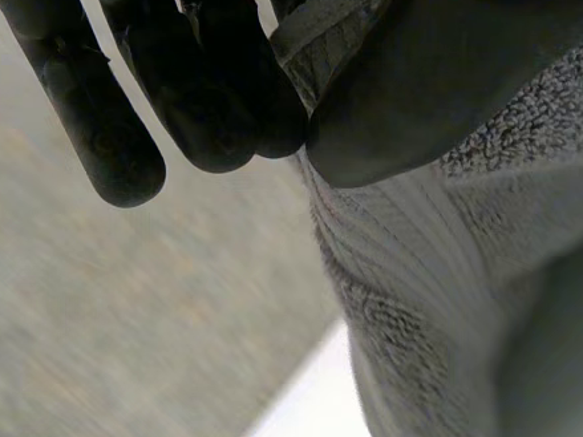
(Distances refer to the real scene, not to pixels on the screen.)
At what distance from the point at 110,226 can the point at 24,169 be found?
11.7cm

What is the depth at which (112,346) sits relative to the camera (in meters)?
0.605

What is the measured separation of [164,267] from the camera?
0.621 meters

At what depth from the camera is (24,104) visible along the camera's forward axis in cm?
58.7

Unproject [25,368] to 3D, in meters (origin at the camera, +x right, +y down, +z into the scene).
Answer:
(-0.299, 0.169, 0.583)

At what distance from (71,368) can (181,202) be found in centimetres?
22.7

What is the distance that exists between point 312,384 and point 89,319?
26.7cm

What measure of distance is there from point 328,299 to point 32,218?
36.7 centimetres

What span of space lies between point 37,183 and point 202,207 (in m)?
0.190

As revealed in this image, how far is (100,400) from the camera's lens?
23.64 inches

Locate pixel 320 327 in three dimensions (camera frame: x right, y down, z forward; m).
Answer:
(0.036, 0.137, 0.664)

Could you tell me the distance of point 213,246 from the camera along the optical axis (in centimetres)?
63.6

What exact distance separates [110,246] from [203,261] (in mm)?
110

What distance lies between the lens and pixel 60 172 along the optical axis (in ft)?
1.954

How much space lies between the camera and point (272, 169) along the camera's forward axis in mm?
657

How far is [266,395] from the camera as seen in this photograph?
64.5 centimetres

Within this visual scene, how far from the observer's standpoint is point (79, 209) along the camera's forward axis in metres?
0.600

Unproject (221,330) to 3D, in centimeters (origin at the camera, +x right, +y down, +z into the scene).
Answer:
(-8.5, 13.5, 63.5)
